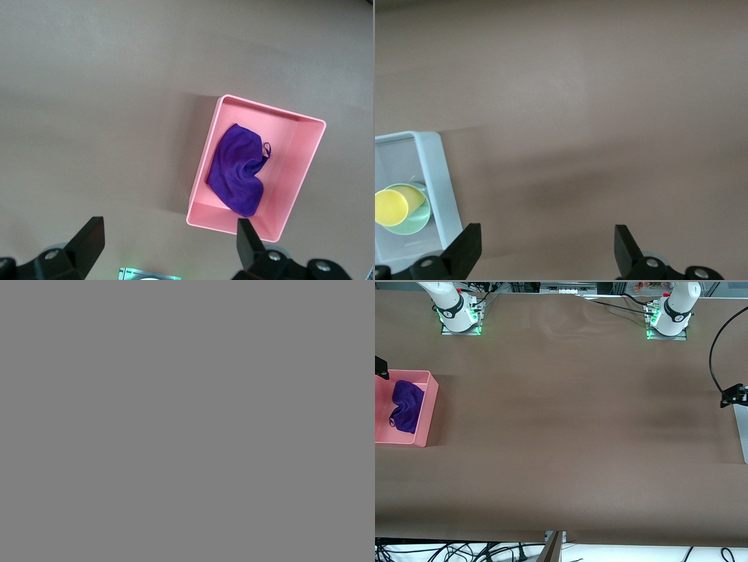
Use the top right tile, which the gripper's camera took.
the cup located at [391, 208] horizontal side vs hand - Left.
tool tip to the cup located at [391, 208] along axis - 27.4 centimetres.
